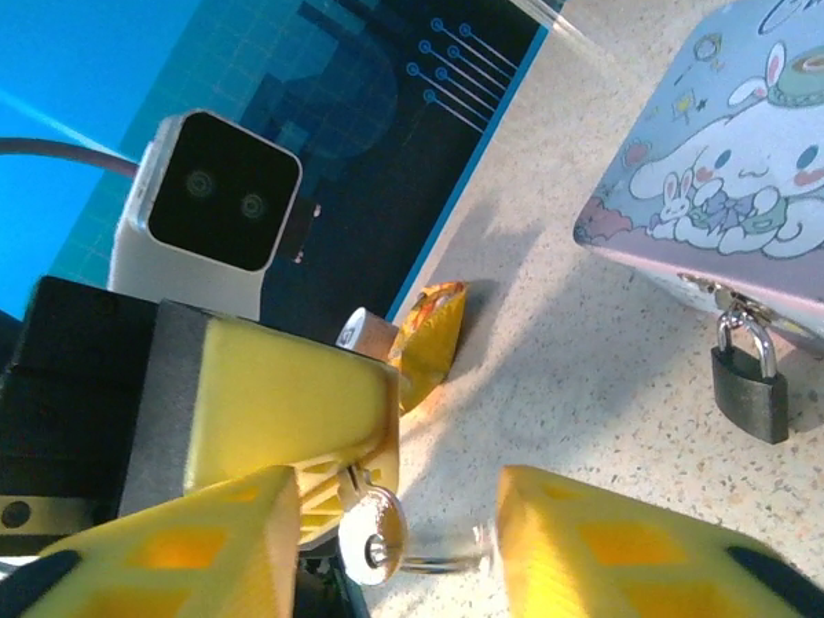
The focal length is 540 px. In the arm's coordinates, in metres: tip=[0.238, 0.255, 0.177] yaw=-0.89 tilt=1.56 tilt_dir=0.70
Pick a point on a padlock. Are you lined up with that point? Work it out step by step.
Padlock: at (750, 384)
Where the gripper would land if lowered vertically: (397, 493)
Error right in the picture: about 0.033 m
Error up in the picture: about 0.095 m
Picture right, in the arm's axes = (cos(yaw), sin(yaw)) = (cos(-0.89), sin(-0.89)) = (0.629, -0.777)
Picture up, in the arm's axes = (-sin(yaw), cos(yaw)) = (0.777, 0.629)
Move = error right * picture right + error up * picture up = 0.033 * (0.629, -0.777) + 0.095 * (0.777, 0.629) = (0.095, 0.034) m
Target = tip + move = (0.238, 0.255) + (0.095, 0.034) = (0.333, 0.289) m
Length of the move = sqrt(0.095^2 + 0.034^2) = 0.101 m
Lined up (within 0.02 m)? 0.101 >= 0.02, so no
